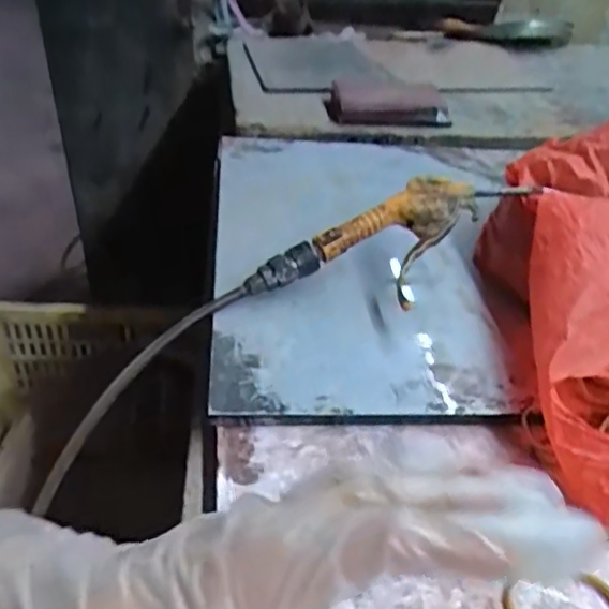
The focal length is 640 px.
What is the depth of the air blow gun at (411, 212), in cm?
49.1
